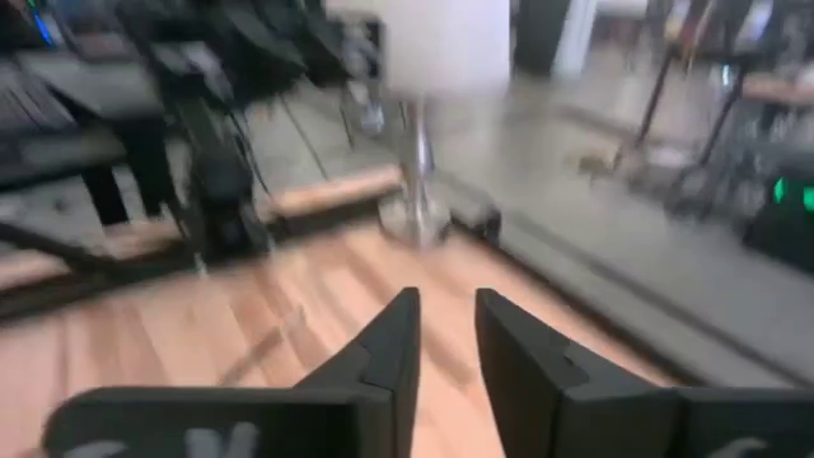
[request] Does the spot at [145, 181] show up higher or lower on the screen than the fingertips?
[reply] higher
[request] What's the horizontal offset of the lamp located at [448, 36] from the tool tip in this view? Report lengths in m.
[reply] right: 0.034 m
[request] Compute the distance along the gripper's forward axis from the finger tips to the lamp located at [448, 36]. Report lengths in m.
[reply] roughly 0.422 m
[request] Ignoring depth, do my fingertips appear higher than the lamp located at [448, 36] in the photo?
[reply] no
